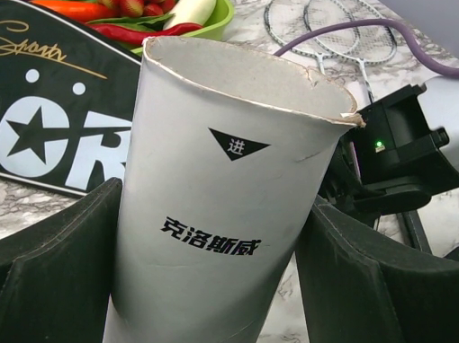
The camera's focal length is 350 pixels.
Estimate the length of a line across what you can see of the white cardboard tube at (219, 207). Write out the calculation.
Real span: about 5.6 cm
Endpoints: (123, 193), (304, 220)
Apparent span = sqrt((304 - 123)^2 + (220 - 193)^2) = 183 px
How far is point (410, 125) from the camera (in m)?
0.249
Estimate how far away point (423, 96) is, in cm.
25.1
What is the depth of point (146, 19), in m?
0.583
